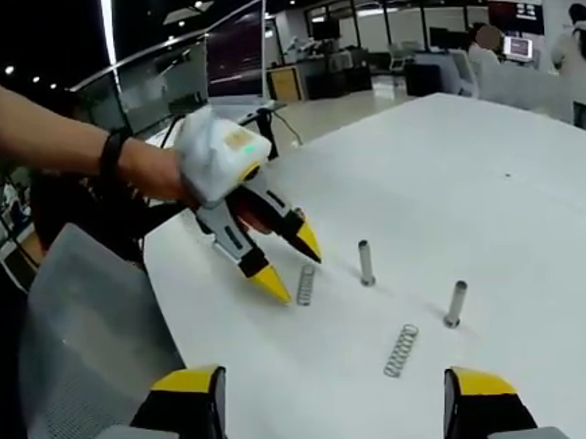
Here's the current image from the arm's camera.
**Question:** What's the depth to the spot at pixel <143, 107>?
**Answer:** 5109 mm

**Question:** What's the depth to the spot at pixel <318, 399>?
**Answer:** 217 mm

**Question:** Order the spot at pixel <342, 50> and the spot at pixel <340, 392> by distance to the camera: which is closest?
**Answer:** the spot at pixel <340, 392>

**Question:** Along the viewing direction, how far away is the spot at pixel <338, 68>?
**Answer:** 4790 mm

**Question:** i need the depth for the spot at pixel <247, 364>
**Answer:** 266 mm

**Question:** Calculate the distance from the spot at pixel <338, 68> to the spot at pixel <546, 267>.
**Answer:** 5423 mm

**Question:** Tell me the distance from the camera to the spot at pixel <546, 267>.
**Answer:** 244 mm

